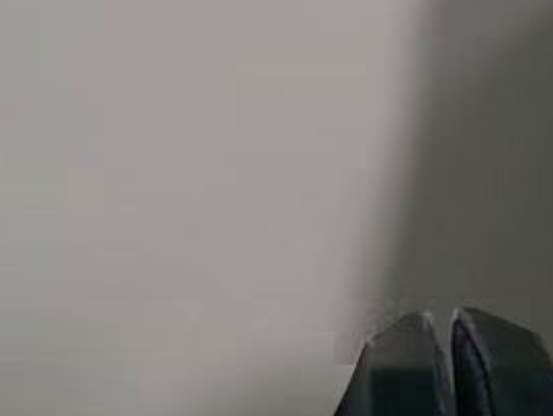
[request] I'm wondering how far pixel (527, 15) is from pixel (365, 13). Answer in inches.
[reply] Around 1.2 in, point to point.
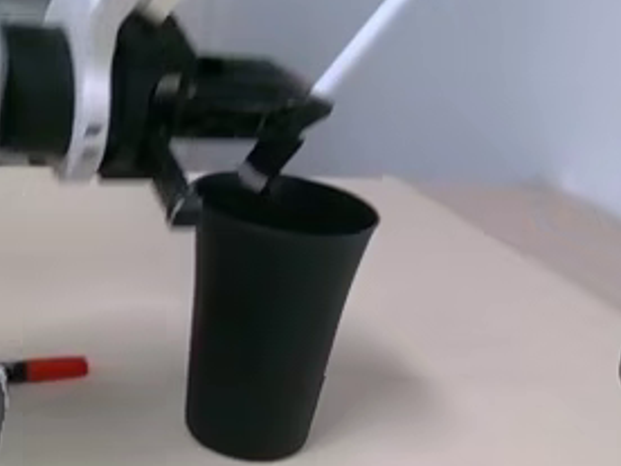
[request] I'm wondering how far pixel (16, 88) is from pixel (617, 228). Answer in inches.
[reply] Around 26.1 in, point to point.
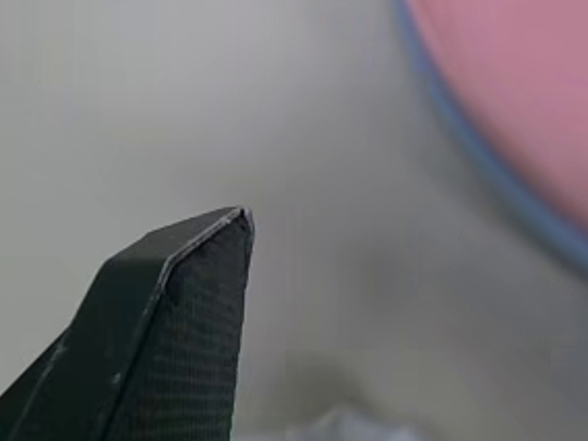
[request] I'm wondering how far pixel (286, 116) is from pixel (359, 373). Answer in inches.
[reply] Around 2.4 in, point to point.
